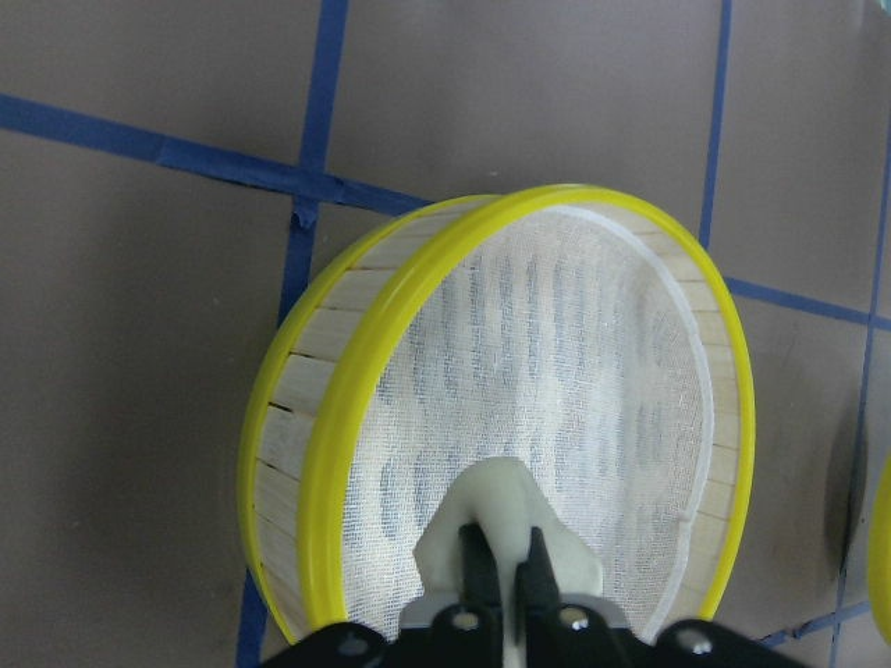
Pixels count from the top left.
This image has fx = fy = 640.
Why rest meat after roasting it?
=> So it keeps its juices
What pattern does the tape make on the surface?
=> A grid of crossing lines
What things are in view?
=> A round yellow-rimmed basket with a pale fabric lining, blue tape on a grey-brown surface, part of another yellow-edged item, and the gripper.
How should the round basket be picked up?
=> Grip it gently by the rim
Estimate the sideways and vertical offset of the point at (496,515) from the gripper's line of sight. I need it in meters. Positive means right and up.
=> -0.001, 0.016
